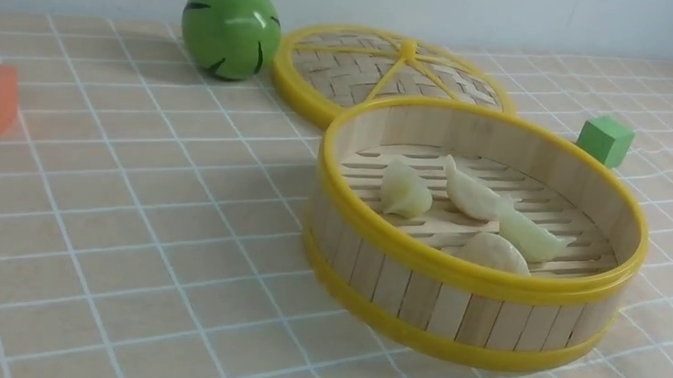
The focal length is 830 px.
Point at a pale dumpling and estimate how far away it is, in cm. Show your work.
Position in the image: (407, 199)
Edges: (382, 183), (431, 195)
Size in the image = sqrt((431 - 382)**2 + (195 - 183)**2) = 50 px
True size ~ 3.3 cm
Depth = focal length * true size / size in the image = 830 * 3.3 / 50 = 54.8 cm
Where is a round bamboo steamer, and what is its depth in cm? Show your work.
Position in the image: (489, 318)
Edges: (319, 172), (620, 297)
Size in the image = sqrt((620 - 319)**2 + (297 - 172)**2) = 326 px
True size ~ 19.9 cm
Depth = focal length * true size / size in the image = 830 * 19.9 / 326 = 50.7 cm
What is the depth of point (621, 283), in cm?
50.8
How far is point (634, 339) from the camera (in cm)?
58.3
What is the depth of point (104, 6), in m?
0.70
